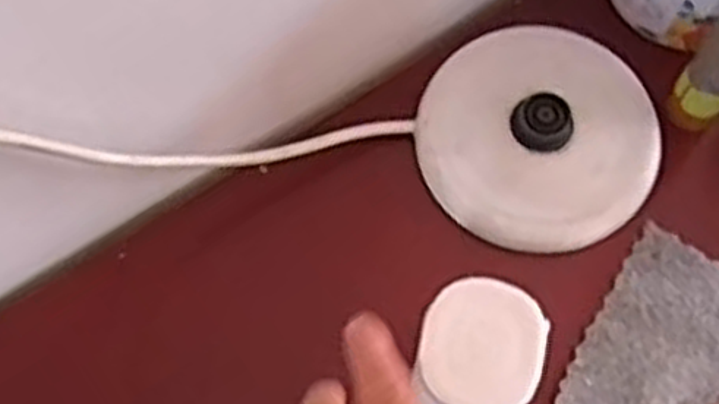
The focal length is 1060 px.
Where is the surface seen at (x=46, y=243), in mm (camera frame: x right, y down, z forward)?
(-179, 24, 598)

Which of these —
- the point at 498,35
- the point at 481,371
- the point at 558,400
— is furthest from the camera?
the point at 498,35

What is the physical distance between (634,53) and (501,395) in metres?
0.270

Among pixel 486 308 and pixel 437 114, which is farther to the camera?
pixel 437 114

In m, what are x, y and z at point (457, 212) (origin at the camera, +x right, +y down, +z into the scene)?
(0.059, 0.007, 0.642)

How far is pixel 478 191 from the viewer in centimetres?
63.5

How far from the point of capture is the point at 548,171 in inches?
24.98

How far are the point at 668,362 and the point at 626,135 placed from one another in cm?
13.6

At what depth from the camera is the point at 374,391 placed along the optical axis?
0.417 m

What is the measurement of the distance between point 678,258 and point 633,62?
129 mm

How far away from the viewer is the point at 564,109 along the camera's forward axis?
0.638 meters

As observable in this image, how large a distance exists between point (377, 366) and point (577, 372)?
21.8cm

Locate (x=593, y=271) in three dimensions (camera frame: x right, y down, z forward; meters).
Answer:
(0.138, 0.041, 0.630)

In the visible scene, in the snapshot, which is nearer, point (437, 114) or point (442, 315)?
point (442, 315)

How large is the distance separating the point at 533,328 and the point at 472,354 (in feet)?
0.107

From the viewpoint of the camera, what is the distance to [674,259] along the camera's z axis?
630mm

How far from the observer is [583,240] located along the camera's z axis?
2.066 ft

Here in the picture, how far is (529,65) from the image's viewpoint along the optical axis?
25.72 inches

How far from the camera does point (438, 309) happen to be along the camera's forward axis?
1.696 ft

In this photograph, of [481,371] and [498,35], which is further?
[498,35]

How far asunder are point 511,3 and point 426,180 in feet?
0.432

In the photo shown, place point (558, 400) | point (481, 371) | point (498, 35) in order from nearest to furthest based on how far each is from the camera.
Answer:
point (481, 371) → point (558, 400) → point (498, 35)

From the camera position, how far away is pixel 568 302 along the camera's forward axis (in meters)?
0.625
